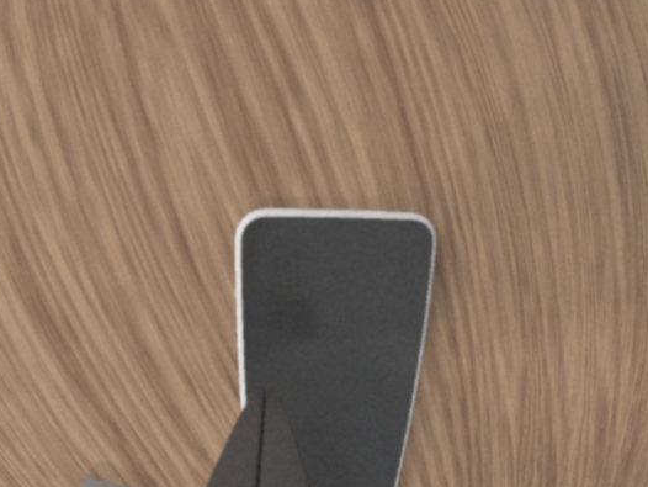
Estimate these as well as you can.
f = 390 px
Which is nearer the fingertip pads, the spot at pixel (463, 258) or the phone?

The phone

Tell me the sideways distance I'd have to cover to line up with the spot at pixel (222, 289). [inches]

Left: 0.7 in

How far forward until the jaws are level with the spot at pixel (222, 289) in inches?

1.6 in

